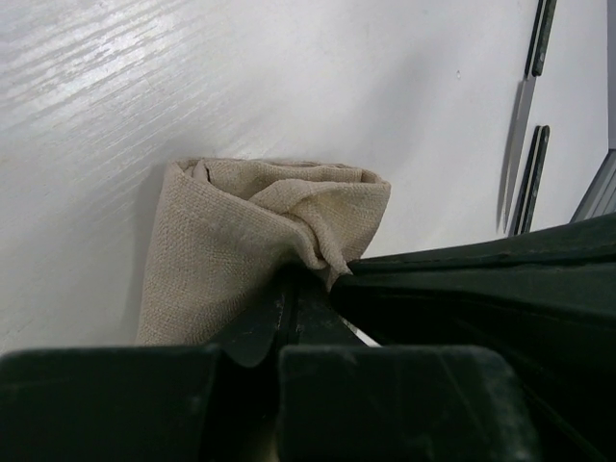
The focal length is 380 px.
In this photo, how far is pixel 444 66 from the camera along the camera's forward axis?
21.3 cm

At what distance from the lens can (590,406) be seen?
6.8 cm

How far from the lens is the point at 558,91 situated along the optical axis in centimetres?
33.1

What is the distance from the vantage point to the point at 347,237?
12.5 centimetres

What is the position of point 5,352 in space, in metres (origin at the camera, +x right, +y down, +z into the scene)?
(-0.085, 0.033, 0.104)

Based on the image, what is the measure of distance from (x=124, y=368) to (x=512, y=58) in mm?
315

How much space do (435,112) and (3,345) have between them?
0.216m

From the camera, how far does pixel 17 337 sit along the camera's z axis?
0.338 feet

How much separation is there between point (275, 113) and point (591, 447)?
0.133m

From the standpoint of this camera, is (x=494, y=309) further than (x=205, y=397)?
Yes

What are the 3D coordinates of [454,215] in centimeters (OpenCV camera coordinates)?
(9.5, -1.4, 24.7)

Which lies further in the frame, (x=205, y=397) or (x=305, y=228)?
(x=305, y=228)

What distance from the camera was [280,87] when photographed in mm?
145

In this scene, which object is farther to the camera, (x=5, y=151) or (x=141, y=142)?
(x=141, y=142)

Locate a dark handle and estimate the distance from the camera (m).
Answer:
(531, 184), 0.306 m

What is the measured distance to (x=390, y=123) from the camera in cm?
19.1

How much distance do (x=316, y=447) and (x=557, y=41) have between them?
393 millimetres

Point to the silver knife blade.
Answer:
(520, 126)

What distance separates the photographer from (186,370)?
3.7 cm
